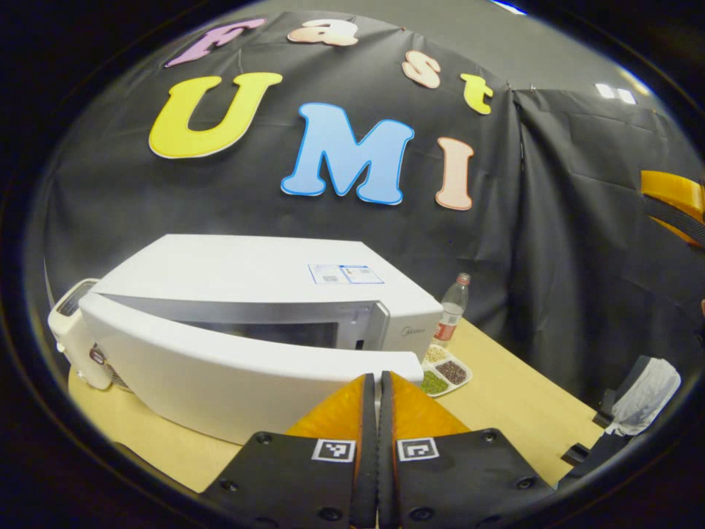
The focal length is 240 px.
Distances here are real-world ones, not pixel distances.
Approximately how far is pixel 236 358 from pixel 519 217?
1120mm

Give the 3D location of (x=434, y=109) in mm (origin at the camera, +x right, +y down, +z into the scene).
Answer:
(269, -625, 615)

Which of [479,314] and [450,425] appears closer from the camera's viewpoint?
[450,425]

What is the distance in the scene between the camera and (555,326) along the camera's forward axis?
26.36 inches

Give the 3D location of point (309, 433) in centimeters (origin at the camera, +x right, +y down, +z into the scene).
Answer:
(-2.0, 7.8, 7.1)

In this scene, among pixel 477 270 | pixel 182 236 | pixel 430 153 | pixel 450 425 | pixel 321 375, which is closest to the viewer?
pixel 450 425

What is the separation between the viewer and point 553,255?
0.715m

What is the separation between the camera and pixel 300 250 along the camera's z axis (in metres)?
0.389

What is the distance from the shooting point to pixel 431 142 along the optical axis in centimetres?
65.0

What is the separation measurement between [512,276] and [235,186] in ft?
3.611

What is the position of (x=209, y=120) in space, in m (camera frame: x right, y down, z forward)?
(-0.379, -0.417, 0.403)

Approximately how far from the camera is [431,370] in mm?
461

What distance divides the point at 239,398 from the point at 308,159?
586 millimetres

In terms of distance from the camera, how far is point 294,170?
1.779 ft

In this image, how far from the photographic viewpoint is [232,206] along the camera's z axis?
514 mm

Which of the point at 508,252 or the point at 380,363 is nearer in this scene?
the point at 380,363

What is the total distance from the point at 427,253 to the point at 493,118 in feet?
2.641

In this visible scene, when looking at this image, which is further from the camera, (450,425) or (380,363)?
(380,363)

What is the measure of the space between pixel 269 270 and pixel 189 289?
0.108m

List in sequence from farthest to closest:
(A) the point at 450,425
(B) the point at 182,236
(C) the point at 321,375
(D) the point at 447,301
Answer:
(D) the point at 447,301 → (B) the point at 182,236 → (C) the point at 321,375 → (A) the point at 450,425

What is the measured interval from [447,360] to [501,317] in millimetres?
634

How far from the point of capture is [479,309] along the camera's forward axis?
884 millimetres

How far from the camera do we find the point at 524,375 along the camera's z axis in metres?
0.432
